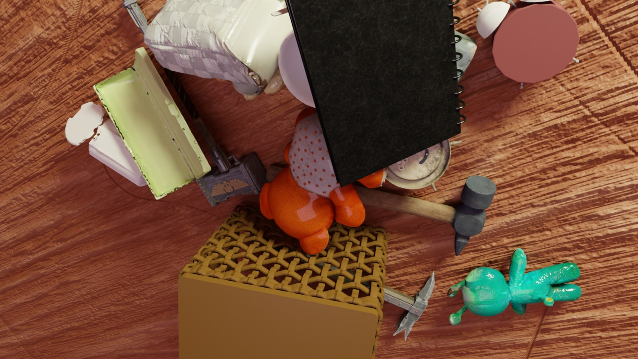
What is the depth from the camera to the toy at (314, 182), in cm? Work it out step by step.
Edges: (301, 111), (359, 226)
Actual size across the line of sight ≈ 17.1 cm
Apparent size = sqrt((359 - 301)^2 + (226 - 111)^2) = 129 px
Focal length ≈ 460 px
Distance from the camera = focal length * actual size / apparent size = 460 * 17.1 / 129 = 61.0 cm
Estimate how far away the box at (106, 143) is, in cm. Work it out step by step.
Edges: (85, 103), (139, 186)
Actual size across the line of sight ≈ 15.3 cm
Apparent size = sqrt((139 - 85)^2 + (186 - 103)^2) = 99 px
Distance from the camera = focal length * actual size / apparent size = 460 * 15.3 / 99 = 71.1 cm
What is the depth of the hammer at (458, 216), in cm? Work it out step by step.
Edges: (267, 179), (496, 190)
Actual size across the line of sight ≈ 33.5 cm
Apparent size = sqrt((496 - 267)^2 + (190 - 179)^2) = 229 px
Distance from the camera = focal length * actual size / apparent size = 460 * 33.5 / 229 = 67.3 cm
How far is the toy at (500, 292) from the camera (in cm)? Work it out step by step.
Edges: (447, 293), (580, 271)
Actual size across the line of sight ≈ 19.8 cm
Apparent size = sqrt((580 - 447)^2 + (293 - 271)^2) = 135 px
Distance from the camera = focal length * actual size / apparent size = 460 * 19.8 / 135 = 67.5 cm
